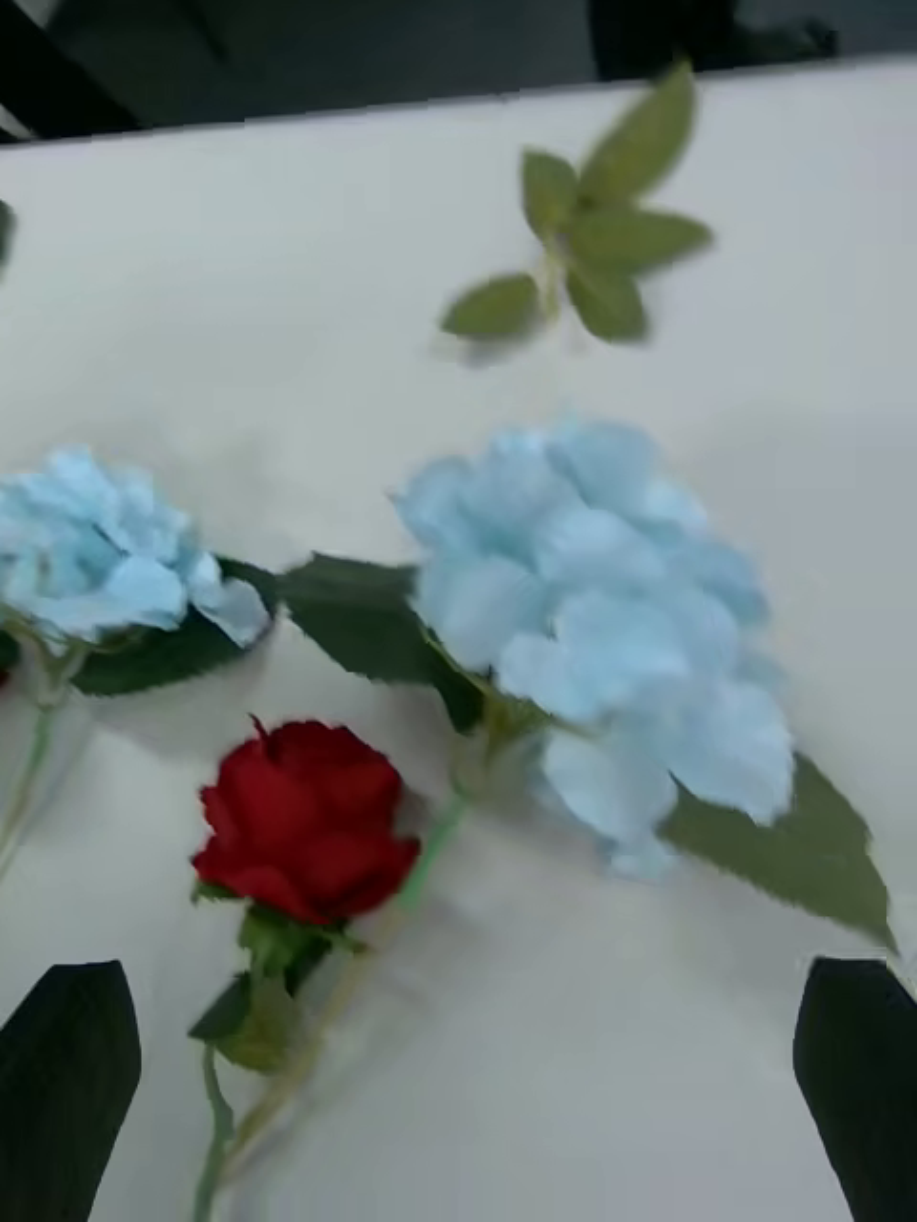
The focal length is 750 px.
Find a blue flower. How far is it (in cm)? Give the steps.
Location: (577, 575)
Edge pixels: (484, 457), (762, 822)
Size in pixels = √((762 - 484)² + (822 - 457)²) = 459 px
Real size ≈ 10.8 cm
Distance = focal length × real size / size in pixels = 750 × 10.8 / 459 = 17.6 cm
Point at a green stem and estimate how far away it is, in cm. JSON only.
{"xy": [224, 1127], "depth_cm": 27.2}
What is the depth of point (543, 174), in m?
0.350
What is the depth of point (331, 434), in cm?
36.8
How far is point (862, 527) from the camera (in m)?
0.261
